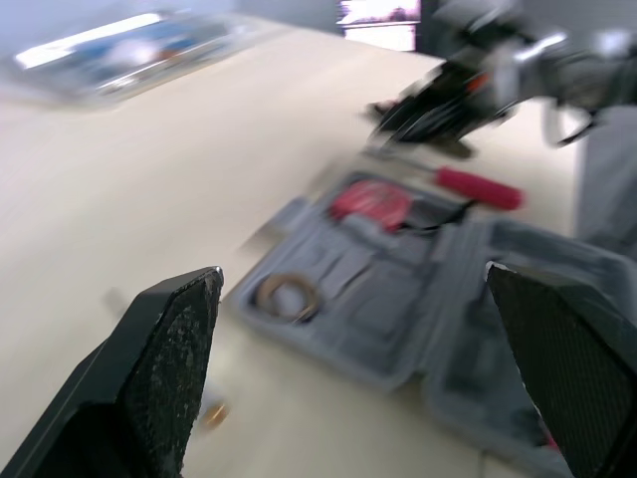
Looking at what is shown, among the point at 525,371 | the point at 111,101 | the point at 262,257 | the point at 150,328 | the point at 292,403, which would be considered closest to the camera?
the point at 150,328

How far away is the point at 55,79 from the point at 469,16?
52.4 centimetres

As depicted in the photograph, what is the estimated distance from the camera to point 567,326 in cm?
7.0

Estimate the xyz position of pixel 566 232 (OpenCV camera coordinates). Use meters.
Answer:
(0.216, -0.008, 0.346)

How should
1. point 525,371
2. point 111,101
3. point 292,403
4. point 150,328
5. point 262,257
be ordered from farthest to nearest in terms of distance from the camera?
1. point 111,101
2. point 262,257
3. point 292,403
4. point 525,371
5. point 150,328

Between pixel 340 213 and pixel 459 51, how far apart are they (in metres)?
0.171

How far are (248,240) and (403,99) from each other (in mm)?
196

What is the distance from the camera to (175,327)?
7.2cm

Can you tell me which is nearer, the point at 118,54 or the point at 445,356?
the point at 445,356

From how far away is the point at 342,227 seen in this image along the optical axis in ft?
1.050

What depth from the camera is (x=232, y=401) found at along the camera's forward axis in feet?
0.682

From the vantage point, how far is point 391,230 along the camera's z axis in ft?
1.051

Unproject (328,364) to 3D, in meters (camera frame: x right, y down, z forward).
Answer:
(0.004, 0.072, 0.229)

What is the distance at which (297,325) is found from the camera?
245mm

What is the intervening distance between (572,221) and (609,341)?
13.84 inches

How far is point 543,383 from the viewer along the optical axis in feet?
0.259

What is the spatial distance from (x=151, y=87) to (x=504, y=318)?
0.563 metres

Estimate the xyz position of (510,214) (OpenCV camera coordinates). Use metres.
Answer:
(0.174, -0.025, 0.364)

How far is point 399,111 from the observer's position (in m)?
0.365

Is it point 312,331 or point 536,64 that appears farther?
point 536,64

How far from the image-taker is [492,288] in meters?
0.101

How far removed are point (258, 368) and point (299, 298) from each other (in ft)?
0.175

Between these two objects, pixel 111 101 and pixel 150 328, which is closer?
pixel 150 328
